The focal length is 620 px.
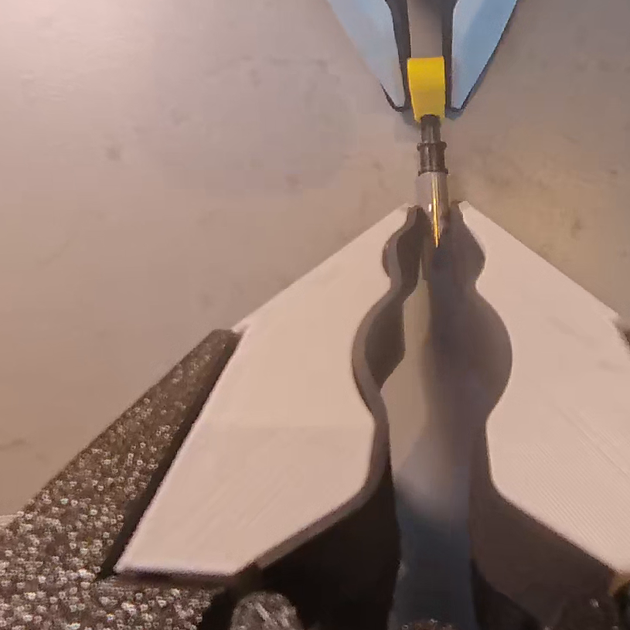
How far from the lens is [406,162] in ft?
0.51

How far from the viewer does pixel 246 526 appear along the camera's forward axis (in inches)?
2.84

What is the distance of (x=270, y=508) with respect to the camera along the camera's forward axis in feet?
0.24

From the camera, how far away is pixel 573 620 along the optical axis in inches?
2.25

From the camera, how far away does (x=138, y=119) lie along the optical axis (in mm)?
167

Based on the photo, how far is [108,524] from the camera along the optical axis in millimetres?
75
